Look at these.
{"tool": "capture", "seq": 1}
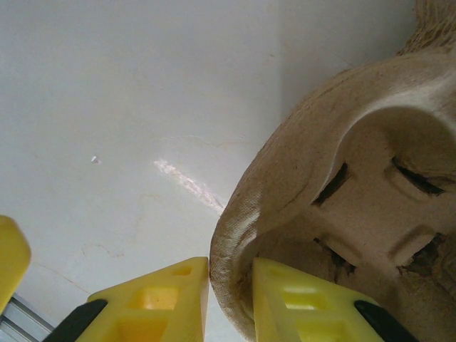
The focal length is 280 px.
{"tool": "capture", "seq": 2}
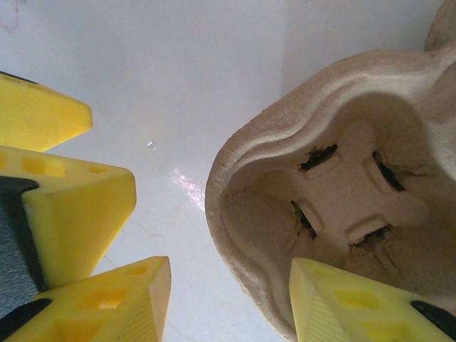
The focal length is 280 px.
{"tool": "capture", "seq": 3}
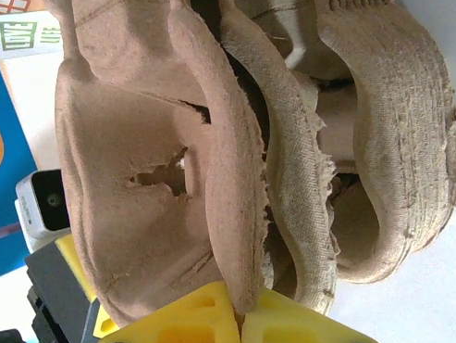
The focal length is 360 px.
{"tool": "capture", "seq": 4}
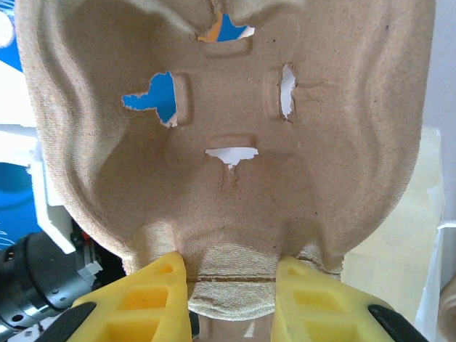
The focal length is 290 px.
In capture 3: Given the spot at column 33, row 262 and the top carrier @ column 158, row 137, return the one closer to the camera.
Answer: Should be the top carrier @ column 158, row 137.
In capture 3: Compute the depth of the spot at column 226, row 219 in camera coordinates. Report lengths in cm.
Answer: It's roughly 7.9 centimeters from the lens.
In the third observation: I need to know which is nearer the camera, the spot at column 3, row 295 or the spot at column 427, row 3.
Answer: Pretty sure it's the spot at column 427, row 3.
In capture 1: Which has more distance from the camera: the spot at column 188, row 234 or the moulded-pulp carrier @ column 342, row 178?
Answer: The spot at column 188, row 234, it's more distant.
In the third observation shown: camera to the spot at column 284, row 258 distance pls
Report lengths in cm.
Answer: About 10.1 centimeters.
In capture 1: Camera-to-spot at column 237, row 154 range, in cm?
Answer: The spot at column 237, row 154 sits about 16.3 centimeters away.
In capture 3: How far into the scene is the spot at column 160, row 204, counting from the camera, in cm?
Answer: Looks like 13.7 centimeters.
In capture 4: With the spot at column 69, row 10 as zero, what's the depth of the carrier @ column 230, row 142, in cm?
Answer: 3.6 centimeters.
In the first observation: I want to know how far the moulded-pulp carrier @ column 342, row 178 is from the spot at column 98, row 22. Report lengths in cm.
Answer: About 15.7 centimeters.
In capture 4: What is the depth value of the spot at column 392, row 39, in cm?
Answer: About 7.1 centimeters from the camera.
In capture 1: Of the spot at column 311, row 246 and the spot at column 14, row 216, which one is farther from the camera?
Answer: My answer is the spot at column 14, row 216.
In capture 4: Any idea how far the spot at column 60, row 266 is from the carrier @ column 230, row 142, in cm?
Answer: I'd say 14.9 centimeters.
